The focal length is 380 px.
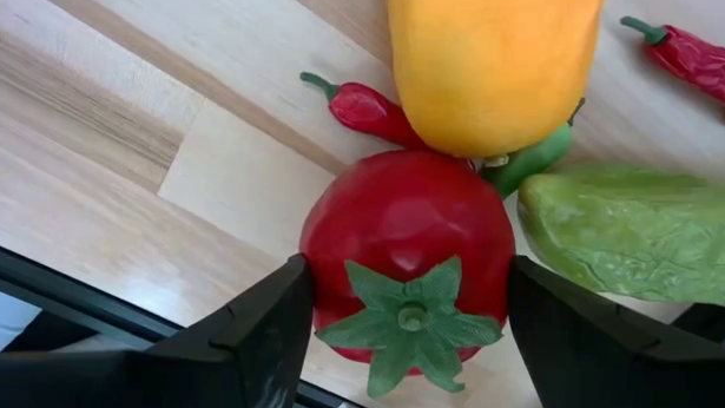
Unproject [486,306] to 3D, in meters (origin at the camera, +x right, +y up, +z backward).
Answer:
(0.031, -0.025, -0.094)

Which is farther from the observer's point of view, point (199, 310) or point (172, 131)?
point (199, 310)

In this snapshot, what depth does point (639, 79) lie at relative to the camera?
0.440ft

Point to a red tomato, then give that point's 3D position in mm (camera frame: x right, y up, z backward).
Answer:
(402, 230), at (9, -6, -89)

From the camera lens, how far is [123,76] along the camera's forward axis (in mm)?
130

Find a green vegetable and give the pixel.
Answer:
(639, 235)

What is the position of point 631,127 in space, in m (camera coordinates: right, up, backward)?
(0.101, 0.029, -0.141)

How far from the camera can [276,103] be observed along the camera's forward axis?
13.5 centimetres

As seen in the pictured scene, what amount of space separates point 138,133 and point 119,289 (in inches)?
2.76

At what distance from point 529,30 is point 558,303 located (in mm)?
59

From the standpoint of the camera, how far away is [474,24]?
0.084 m

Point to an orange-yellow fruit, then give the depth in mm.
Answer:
(498, 65), 86 mm

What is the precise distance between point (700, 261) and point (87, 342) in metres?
0.239

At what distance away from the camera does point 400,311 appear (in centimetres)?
8.9

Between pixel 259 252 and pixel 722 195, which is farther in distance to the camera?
pixel 259 252

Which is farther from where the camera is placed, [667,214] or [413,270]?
[667,214]

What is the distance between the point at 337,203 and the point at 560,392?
0.065m

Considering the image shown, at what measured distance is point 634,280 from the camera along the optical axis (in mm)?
119

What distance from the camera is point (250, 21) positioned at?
0.125 meters

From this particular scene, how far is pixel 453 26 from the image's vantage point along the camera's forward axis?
0.085 metres
